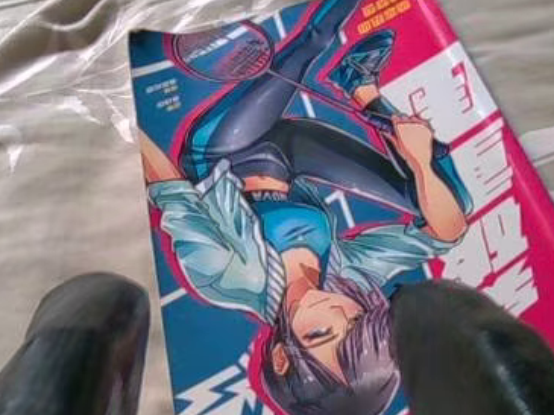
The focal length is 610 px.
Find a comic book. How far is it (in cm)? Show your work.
Location: (334, 157)
Opposite edges: (157, 263), (540, 179)
Apparent size = sqrt((540 - 157)^2 + (263 - 179)^2) = 392 px
Real size: about 14.3 cm
Distance from the camera = focal length * real size / apparent size = 610 * 14.3 / 392 = 22.3 cm
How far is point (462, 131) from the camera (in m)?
0.237
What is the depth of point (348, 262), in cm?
21.7
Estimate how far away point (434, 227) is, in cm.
21.9
